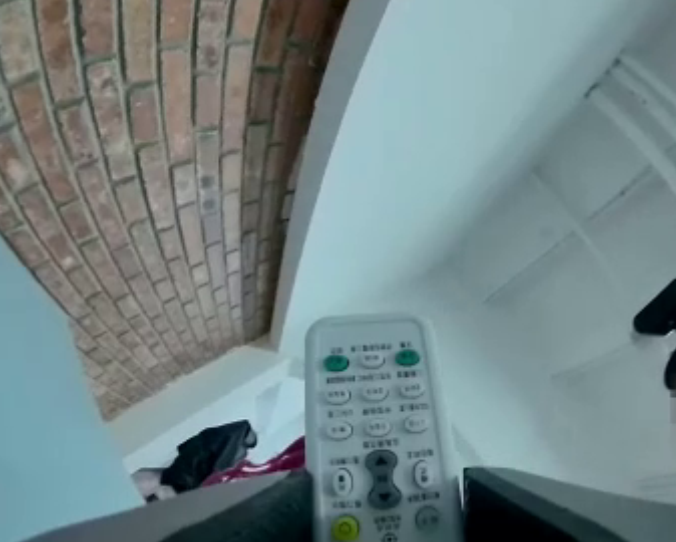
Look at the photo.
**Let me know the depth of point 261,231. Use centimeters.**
Estimated at 96.6 centimeters.

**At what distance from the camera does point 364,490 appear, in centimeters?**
Close to 7.4 centimeters.

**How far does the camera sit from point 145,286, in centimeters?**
The depth is 80.6 centimeters.

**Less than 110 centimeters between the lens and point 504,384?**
no

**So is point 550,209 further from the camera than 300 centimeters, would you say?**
no

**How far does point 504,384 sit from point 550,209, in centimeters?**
Close to 145.2 centimeters.

